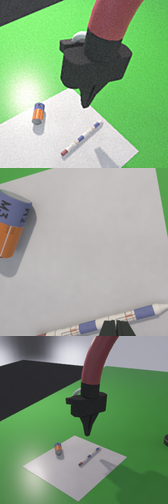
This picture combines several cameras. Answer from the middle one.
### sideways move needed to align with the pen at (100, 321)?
10 millimetres left

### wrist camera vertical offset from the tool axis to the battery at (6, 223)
58 millimetres up

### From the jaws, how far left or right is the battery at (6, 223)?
81 millimetres left

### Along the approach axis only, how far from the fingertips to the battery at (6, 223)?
46 millimetres

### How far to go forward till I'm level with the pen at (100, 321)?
56 millimetres

